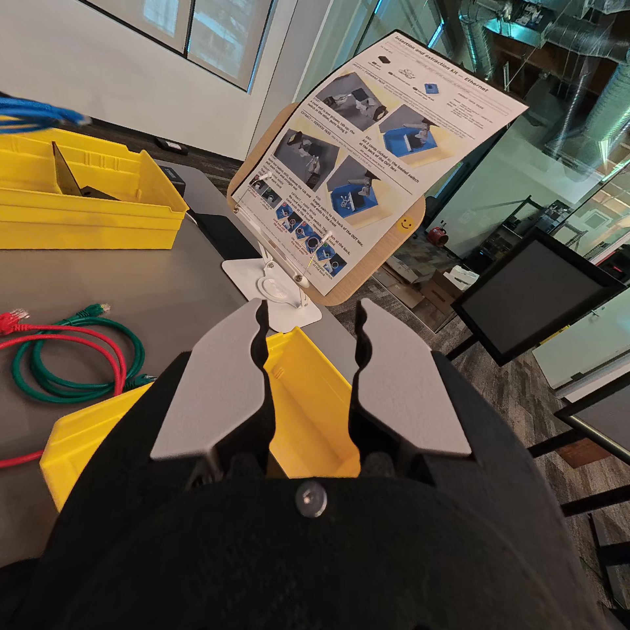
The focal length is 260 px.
Q: Please report the distance between the lens and the spot at (361,95).
A: The depth is 0.444 metres.
Q: Tell me how far into the scene the spot at (557,399) sits, measured from the camera.
A: Around 3.201 metres.
Q: In terms of distance from the camera, does the spot at (252,432) exceed the spot at (280,381)? True or false?
A: false
Q: Depth reading at the spot at (355,127)?
A: Depth: 0.433 metres.
